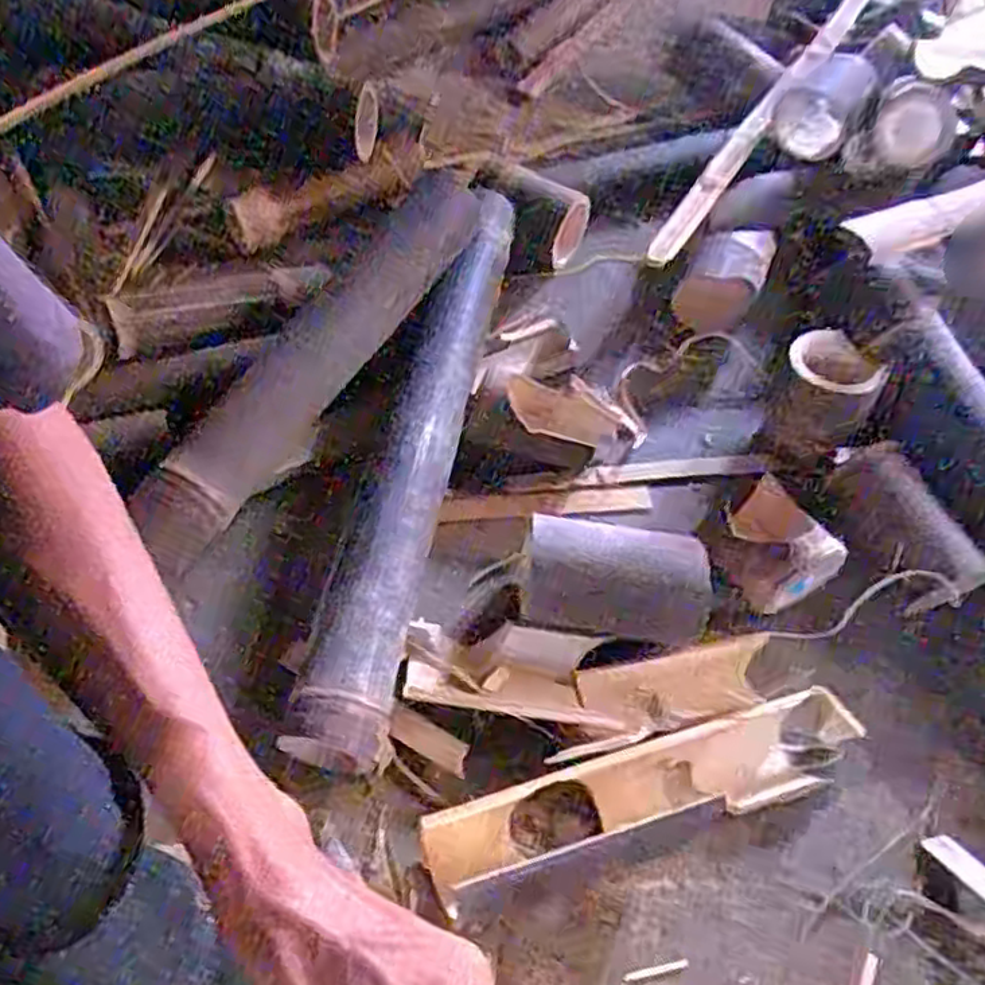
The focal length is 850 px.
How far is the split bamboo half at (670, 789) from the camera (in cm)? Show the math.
Opposite edges: (428, 874), (857, 719)
Actual size ≈ 31.2 cm
Size in pixels = √((857 − 428)² + (874 − 719)²) = 456 px
Depth = focal length × actual size / size in pixels = 850 × 31.2 / 456 = 58.2 cm
